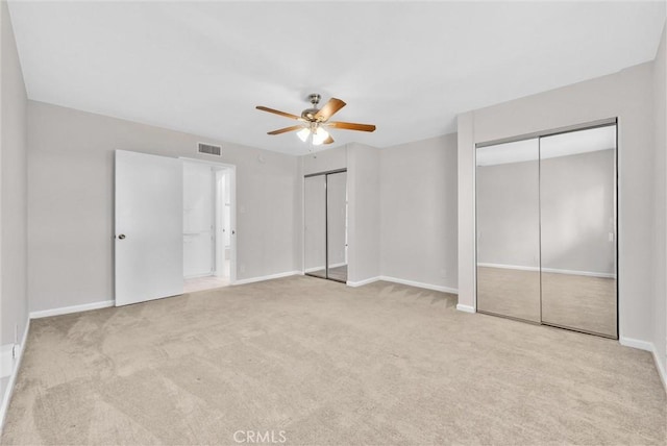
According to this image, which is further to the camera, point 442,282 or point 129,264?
point 442,282

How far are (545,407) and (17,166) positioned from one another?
14.7ft

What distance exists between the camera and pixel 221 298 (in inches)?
172

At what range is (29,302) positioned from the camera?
3352 millimetres

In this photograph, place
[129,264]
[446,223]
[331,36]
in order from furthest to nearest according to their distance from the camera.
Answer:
[446,223] → [129,264] → [331,36]

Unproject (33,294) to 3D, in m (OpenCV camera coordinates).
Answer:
(-3.54, 0.84, 3.39)

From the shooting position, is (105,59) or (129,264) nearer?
(105,59)

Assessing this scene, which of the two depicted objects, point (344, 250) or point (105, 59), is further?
point (344, 250)

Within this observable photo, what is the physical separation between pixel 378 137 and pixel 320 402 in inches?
162

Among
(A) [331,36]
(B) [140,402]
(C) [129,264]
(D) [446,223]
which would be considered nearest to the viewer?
(B) [140,402]

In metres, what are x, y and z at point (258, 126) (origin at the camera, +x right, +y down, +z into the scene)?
(-1.13, -1.46, 4.32)

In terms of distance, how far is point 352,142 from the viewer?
5160mm

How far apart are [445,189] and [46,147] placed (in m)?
5.52

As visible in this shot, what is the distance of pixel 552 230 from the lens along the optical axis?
3275 mm

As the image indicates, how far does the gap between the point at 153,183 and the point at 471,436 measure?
466cm

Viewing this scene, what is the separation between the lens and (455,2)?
1878mm

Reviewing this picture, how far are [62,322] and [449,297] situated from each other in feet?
16.5

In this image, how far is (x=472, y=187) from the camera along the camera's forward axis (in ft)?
12.1

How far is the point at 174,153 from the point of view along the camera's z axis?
4559 mm

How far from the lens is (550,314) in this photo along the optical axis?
10.8 ft

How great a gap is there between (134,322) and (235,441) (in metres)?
2.51

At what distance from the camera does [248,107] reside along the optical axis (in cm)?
358

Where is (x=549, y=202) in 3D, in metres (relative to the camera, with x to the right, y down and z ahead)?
(2.48, -0.23, 3.29)
